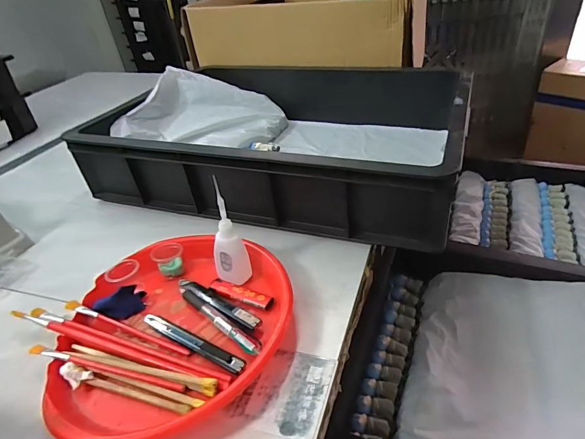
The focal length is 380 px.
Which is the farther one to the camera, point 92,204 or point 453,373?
point 92,204

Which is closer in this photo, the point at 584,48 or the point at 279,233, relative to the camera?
the point at 279,233

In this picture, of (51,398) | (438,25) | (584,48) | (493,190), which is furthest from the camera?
(584,48)

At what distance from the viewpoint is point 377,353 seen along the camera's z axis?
1.981ft

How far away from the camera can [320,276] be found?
1.526 ft

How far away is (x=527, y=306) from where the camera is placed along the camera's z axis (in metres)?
0.602

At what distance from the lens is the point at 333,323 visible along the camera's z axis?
1.321ft

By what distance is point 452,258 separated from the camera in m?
0.679

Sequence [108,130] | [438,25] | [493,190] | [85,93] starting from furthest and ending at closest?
[438,25]
[85,93]
[493,190]
[108,130]

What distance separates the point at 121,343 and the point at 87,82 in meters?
0.995

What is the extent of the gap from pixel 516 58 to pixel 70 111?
1.882 meters

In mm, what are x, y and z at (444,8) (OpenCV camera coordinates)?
(696, -961, 1664)

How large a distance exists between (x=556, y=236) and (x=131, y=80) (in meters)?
1.302

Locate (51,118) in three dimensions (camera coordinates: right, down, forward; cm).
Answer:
(-61.9, -26.1, 103.1)

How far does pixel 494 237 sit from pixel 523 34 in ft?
4.716

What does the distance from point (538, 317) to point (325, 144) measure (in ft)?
1.568

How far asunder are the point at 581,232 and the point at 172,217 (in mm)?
832

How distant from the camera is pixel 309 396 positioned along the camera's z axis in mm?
344

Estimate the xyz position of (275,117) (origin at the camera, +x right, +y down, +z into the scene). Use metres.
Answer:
(-0.033, -0.217, 0.805)

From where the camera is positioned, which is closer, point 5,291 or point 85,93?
point 5,291

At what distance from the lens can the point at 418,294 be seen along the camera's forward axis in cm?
70.4

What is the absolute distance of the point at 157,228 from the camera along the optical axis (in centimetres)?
61.1

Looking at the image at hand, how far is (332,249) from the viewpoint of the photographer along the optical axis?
1.644ft
